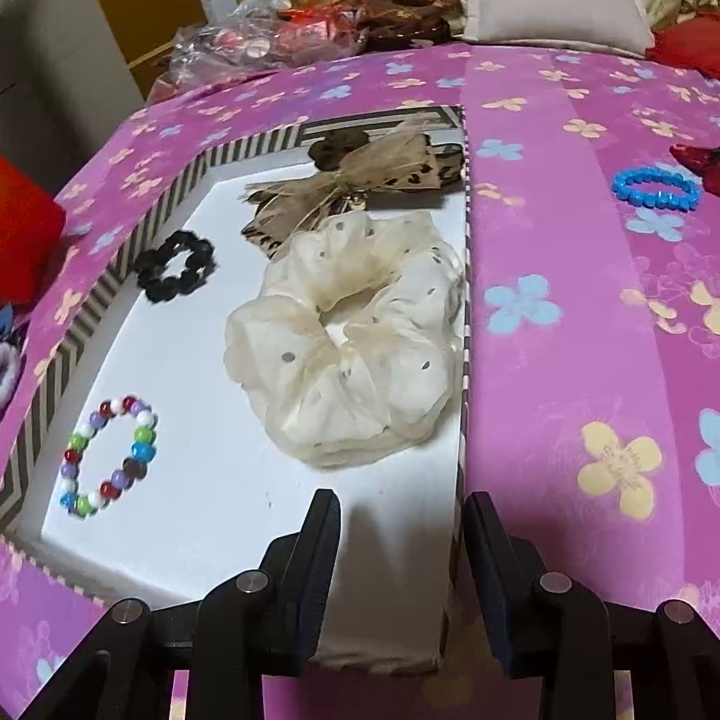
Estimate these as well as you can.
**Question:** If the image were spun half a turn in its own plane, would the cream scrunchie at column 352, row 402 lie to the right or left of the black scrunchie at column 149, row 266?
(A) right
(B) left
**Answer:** B

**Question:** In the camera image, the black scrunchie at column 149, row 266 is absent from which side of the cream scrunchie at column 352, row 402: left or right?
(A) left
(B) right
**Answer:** B

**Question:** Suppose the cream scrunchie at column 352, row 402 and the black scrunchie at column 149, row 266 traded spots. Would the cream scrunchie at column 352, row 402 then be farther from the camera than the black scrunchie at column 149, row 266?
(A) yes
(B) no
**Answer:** A

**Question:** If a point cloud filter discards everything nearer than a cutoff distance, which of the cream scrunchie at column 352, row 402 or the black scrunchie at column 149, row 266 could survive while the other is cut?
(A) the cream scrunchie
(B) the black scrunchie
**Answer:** B

